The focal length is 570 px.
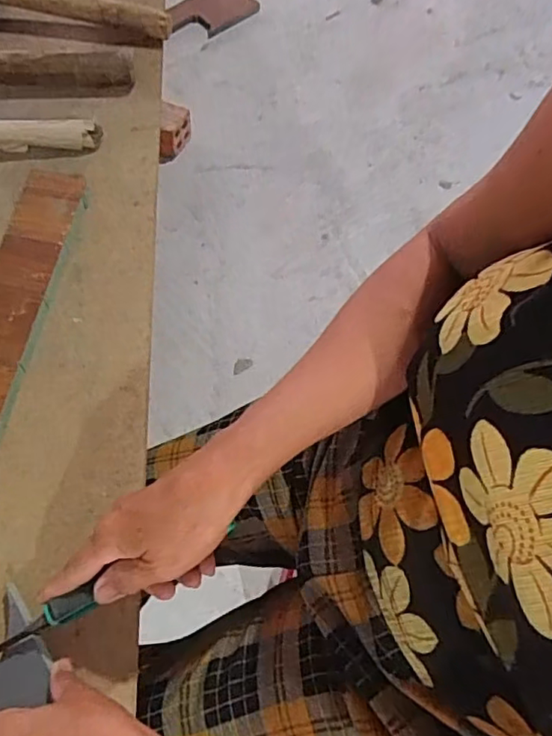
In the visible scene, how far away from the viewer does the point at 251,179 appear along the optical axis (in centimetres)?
127.2

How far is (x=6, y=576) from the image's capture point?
15.54 inches

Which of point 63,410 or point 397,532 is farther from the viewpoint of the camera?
point 63,410

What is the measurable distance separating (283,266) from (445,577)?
0.915 metres

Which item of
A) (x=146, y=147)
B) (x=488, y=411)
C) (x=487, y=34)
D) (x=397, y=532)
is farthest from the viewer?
(x=487, y=34)

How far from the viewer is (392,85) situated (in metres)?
1.378

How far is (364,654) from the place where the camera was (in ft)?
1.256

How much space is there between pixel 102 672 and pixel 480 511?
0.905 feet

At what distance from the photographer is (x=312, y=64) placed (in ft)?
4.629

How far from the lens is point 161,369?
106.4 cm

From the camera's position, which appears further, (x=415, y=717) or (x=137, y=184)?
(x=137, y=184)

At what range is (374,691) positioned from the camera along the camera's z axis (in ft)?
1.218

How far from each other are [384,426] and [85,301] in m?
0.282

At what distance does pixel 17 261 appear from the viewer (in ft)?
1.601

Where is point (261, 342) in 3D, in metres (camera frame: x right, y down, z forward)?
(-0.039, -0.043, 1.114)

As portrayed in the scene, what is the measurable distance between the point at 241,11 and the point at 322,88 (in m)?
0.318

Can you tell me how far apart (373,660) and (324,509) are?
0.104 m

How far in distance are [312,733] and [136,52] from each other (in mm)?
657

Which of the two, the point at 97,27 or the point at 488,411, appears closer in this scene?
the point at 488,411

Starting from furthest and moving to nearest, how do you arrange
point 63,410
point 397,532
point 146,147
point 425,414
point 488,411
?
point 146,147 → point 63,410 → point 397,532 → point 425,414 → point 488,411

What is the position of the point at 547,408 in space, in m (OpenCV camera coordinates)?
(0.104, 0.018, 0.244)

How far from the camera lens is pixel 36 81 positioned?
23.09 inches

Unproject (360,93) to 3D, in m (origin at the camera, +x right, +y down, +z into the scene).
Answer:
(0.169, -0.601, 1.364)
